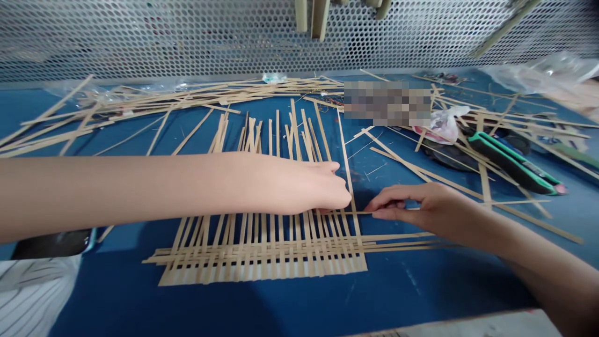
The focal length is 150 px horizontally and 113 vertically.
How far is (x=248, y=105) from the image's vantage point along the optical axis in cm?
32.4

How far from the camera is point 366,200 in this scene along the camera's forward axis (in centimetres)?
19.8

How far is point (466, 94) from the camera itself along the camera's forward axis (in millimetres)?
356

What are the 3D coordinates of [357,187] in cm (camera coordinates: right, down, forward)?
(8.0, 3.6, 21.3)

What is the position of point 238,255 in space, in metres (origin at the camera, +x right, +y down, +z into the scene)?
(-0.070, 0.129, 0.163)

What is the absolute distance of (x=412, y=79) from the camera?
1.298ft

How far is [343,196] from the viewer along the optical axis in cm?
12.9

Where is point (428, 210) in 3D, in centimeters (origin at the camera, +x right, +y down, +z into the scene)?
(12.3, 5.4, 14.3)

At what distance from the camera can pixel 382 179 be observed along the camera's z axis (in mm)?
223

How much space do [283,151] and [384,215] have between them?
0.621 ft

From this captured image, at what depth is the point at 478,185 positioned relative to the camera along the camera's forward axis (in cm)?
22.3

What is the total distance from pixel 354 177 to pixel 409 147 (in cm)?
13.3

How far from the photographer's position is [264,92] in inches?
13.54

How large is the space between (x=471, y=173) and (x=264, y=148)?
0.337 metres

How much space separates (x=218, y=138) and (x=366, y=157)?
0.243m

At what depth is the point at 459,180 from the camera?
22.9 cm

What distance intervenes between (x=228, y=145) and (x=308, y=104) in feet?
0.703

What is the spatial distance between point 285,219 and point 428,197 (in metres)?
0.157
